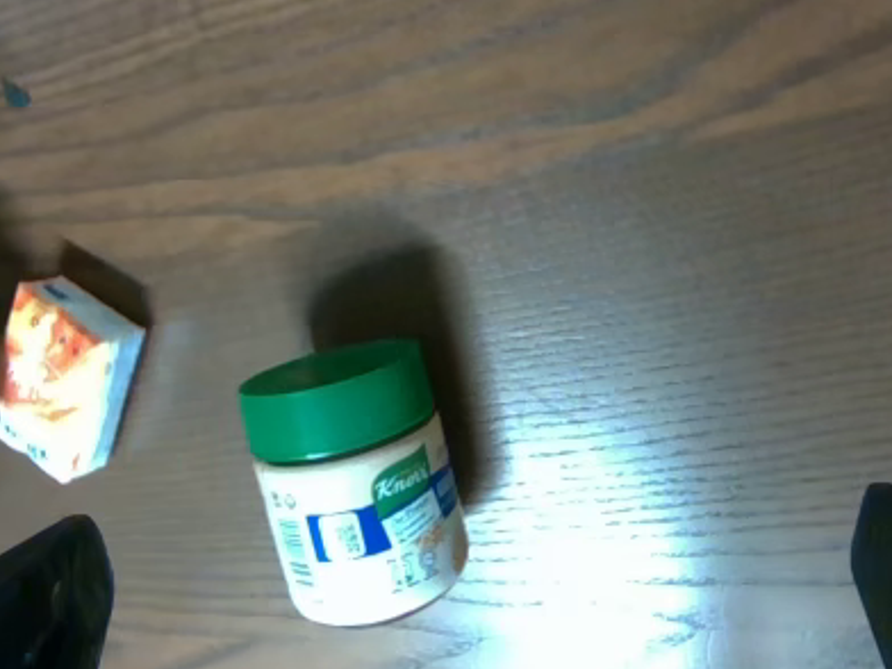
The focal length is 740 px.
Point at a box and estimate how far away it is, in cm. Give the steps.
Location: (64, 383)
Edges: (37, 464), (86, 293)
Apparent size = √((86 − 37)² + (464 − 293)²) = 178 px
True size ≈ 7.6 cm
Distance from the camera = focal length × true size / apparent size = 740 × 7.6 / 178 = 31.6 cm
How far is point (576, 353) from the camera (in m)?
0.268
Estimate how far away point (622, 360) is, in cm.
26.4
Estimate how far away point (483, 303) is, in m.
0.274
